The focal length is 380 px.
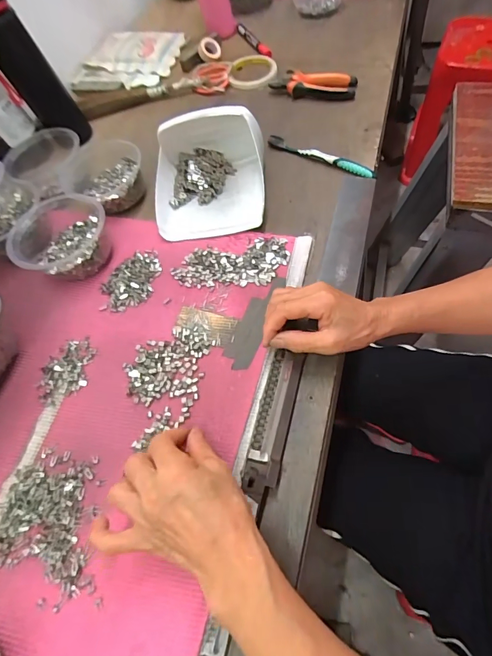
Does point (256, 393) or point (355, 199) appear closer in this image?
point (256, 393)

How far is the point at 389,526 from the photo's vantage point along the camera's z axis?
51.7 centimetres

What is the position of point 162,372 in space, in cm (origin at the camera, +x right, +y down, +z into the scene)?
(-8.4, 4.3, 44.4)

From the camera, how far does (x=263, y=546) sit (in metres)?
0.299

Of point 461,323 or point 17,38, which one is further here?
point 17,38

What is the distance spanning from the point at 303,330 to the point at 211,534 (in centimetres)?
18.6

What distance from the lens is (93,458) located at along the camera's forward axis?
42.7cm

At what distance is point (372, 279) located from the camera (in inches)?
46.07

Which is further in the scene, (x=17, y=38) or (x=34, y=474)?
(x=17, y=38)

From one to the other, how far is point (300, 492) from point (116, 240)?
15.53 inches

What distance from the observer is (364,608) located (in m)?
0.880

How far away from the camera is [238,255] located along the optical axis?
48.7 centimetres

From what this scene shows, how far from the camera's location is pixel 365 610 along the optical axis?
878 millimetres

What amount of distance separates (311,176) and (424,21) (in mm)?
1448

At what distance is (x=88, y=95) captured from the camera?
0.718 meters

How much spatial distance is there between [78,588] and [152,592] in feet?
0.209

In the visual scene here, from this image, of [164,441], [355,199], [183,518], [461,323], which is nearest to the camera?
[183,518]

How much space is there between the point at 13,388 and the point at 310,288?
1.161ft

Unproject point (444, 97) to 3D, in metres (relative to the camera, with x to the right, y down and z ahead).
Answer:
(0.637, -0.742, 1.056)

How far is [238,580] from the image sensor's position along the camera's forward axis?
0.942 feet

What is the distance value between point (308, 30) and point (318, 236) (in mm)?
548

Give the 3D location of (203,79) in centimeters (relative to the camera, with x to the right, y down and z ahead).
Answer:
(-7.1, -46.4, 67.6)

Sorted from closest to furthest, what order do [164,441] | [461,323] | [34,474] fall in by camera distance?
[164,441] → [461,323] → [34,474]
